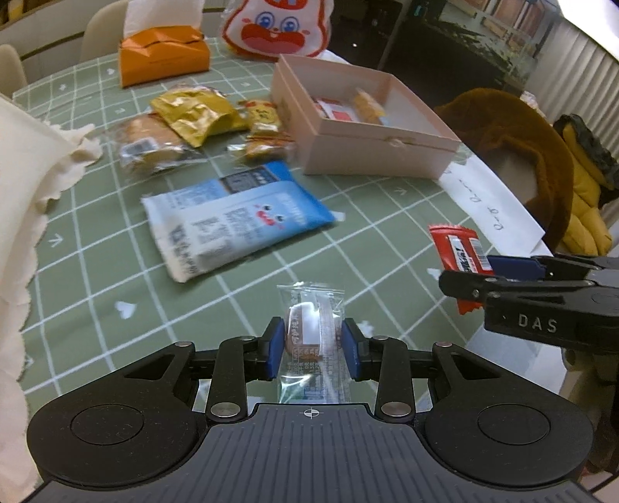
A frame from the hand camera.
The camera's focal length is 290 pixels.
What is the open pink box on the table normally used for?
It is used for holding and storing small items.
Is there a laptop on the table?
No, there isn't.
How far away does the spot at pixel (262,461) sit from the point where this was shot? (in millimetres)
45 mm
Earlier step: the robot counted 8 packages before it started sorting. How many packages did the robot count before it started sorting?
The robot counted 8 packages.
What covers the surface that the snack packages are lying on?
A green tablecloth with white grid lines
